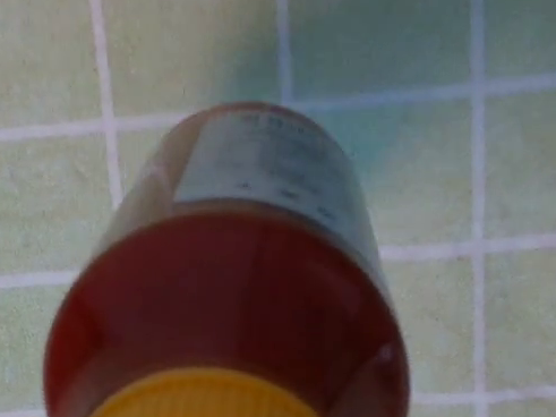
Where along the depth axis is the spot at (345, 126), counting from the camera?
In this image, the depth of the spot at (345, 126) is roughly 27.1 centimeters.
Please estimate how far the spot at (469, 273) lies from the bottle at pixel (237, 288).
The direct distance between the spot at (469, 273) and the bottle at pixel (237, 288) works out to 16.1 centimeters.
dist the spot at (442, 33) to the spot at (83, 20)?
The estimated distance from the spot at (83, 20) to the spot at (442, 33) is 9.2 centimeters.
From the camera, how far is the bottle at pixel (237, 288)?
The depth of the bottle at pixel (237, 288) is 12.9 centimeters.
